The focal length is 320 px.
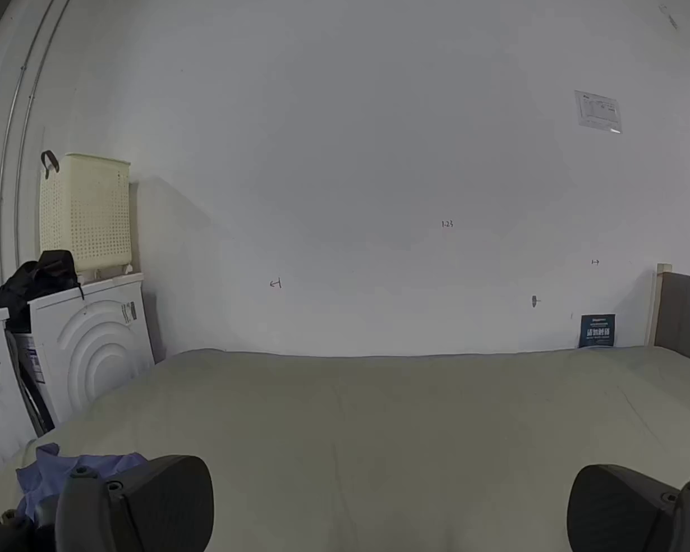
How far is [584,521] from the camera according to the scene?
0.050 metres

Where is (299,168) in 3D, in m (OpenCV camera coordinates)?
(-0.173, -0.396, 1.129)

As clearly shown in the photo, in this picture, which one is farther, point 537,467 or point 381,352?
point 381,352

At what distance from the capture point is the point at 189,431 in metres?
0.618

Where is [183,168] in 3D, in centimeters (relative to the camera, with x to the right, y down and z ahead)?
(-69.5, -46.6, 121.9)

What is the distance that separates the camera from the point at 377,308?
44.31 inches

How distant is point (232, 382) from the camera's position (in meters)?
0.894

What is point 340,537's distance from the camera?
0.332m

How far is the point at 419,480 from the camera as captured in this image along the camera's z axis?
1.424 feet

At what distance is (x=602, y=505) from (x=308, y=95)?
4.266ft

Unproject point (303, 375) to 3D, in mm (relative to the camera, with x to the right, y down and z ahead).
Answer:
(-132, 299, 940)

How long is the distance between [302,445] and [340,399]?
211mm

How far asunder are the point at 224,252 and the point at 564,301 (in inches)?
52.40

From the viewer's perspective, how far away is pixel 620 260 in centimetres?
93.6

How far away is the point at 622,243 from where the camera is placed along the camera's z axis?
3.042ft

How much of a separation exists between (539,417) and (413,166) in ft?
2.879

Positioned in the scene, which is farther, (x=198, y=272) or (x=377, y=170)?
(x=198, y=272)

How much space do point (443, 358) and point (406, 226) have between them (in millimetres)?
472

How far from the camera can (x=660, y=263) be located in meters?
0.887

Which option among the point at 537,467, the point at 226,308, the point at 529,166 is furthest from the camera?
the point at 226,308

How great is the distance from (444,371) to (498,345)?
31.8 centimetres

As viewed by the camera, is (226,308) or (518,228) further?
(226,308)

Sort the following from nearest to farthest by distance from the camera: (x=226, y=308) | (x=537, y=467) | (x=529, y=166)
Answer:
(x=537, y=467)
(x=529, y=166)
(x=226, y=308)
